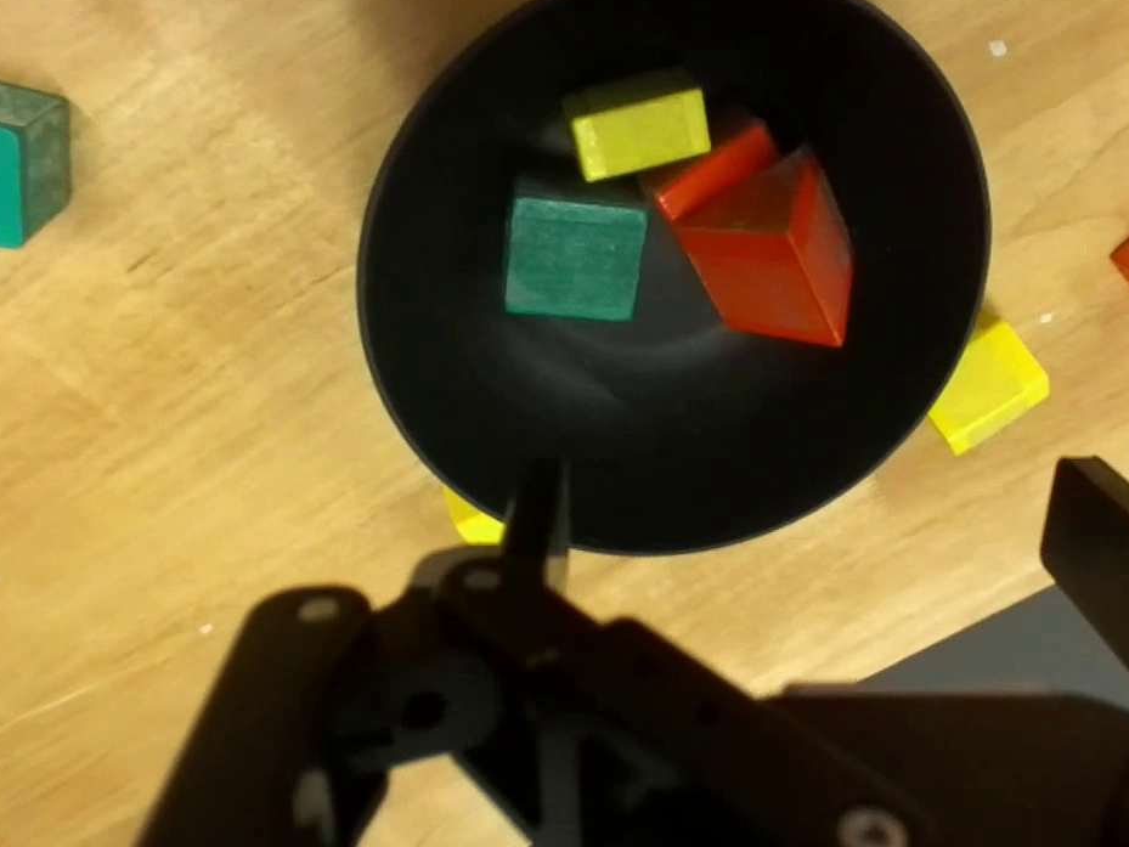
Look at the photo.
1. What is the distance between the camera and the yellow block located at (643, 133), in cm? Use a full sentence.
The depth of the yellow block located at (643, 133) is 24.5 cm.
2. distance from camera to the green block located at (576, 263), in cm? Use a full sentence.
The range from the camera to the green block located at (576, 263) is 26.5 cm.
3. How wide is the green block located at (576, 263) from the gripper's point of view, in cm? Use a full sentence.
The estimated width of the green block located at (576, 263) is 4.0 cm.
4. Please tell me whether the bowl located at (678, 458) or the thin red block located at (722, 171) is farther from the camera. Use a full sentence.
Of the bowl located at (678, 458) and the thin red block located at (722, 171), the more distant from the viewpoint is the bowl.
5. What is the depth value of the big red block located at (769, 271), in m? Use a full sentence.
The big red block located at (769, 271) sits 0.251 m from the camera.
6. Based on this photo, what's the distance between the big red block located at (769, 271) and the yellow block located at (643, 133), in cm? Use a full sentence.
The distance separating the big red block located at (769, 271) and the yellow block located at (643, 133) is roughly 5.2 cm.
